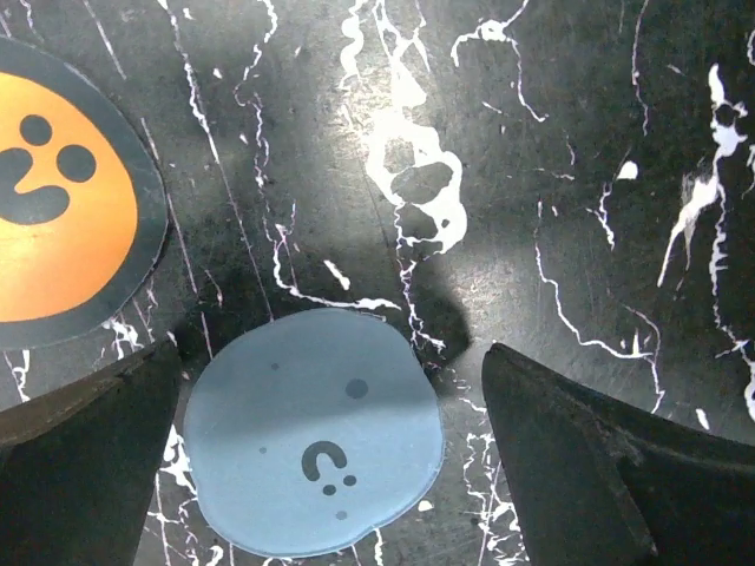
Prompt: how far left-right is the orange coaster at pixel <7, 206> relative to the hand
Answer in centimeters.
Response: Just about 8.5 centimeters to the left.

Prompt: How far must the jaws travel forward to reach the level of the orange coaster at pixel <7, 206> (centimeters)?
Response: Approximately 2.0 centimeters.

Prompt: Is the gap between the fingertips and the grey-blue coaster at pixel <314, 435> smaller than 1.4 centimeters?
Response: no

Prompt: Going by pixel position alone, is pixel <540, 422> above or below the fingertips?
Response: Pixel <540, 422> appears below the fingertips in the photo.

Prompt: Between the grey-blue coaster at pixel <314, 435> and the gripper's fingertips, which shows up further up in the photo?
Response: The gripper's fingertips are further up in the photo.

